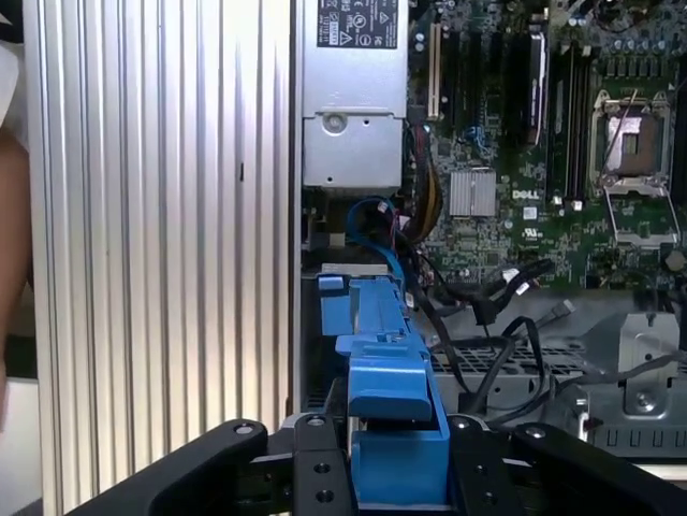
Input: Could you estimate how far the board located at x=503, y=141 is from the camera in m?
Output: 0.408
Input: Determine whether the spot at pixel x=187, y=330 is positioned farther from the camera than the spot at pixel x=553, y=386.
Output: yes
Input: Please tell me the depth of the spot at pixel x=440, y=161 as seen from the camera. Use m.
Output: 0.411
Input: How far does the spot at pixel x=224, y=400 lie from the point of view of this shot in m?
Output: 0.456
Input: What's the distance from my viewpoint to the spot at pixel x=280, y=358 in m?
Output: 0.453
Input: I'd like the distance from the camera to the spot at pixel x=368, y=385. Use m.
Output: 0.110
